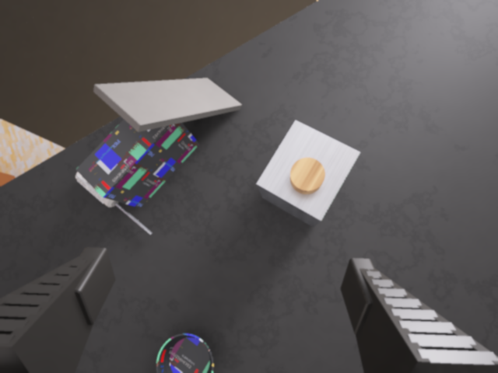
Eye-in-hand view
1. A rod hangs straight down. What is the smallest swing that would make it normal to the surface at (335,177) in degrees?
0 deg
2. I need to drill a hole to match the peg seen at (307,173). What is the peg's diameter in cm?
2.8 centimetres
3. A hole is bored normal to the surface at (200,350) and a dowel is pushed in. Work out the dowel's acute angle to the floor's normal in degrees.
0 deg
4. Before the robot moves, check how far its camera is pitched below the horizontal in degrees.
76 deg
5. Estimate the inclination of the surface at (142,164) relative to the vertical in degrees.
0 deg
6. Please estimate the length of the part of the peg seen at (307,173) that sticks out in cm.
1.7 centimetres
